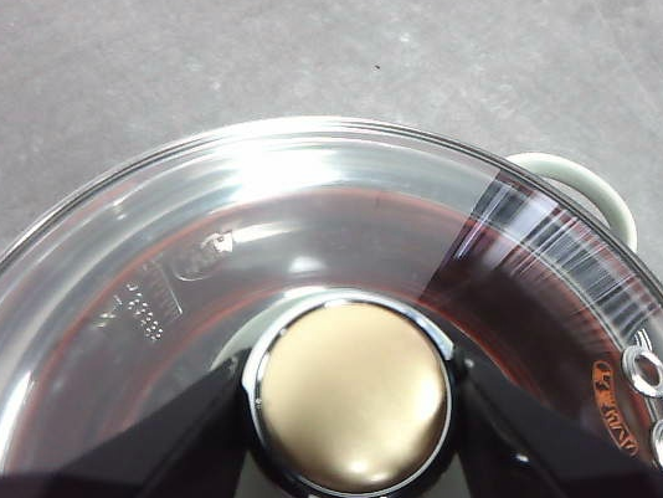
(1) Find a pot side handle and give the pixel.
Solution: (590, 190)
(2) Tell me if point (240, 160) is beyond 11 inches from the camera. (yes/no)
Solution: no
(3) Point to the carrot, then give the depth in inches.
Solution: I don't see any carrot in this image.
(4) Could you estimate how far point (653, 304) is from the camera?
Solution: 7.4 inches or so.
